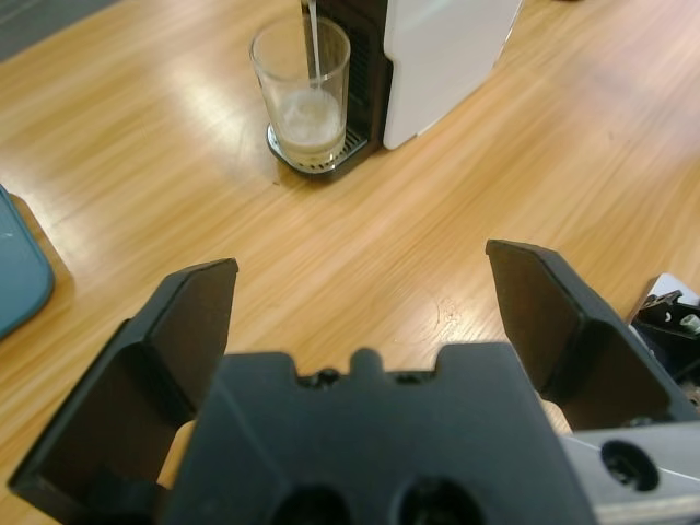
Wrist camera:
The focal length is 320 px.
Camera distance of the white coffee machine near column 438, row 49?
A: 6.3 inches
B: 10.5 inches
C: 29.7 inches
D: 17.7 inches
B
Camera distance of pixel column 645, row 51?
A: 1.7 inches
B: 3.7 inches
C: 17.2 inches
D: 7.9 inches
C
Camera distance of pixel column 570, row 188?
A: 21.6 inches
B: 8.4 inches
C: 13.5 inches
C
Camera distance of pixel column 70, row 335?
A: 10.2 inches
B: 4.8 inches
A
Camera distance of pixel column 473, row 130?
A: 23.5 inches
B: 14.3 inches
B
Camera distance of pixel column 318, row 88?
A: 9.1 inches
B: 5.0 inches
A
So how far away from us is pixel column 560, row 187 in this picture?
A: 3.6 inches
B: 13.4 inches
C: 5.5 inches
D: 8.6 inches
B
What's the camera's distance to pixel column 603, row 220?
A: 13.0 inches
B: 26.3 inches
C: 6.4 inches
A
